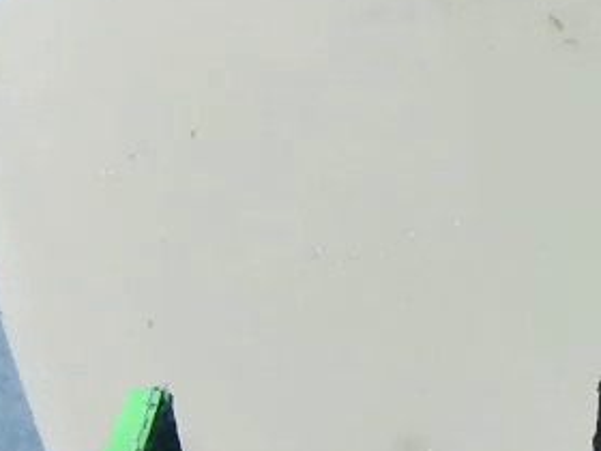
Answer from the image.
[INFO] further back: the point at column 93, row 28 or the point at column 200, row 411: The point at column 93, row 28
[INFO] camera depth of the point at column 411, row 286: 35.7 centimeters
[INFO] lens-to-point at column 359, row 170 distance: 37.6 centimeters
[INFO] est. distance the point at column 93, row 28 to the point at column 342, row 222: 18.7 centimeters
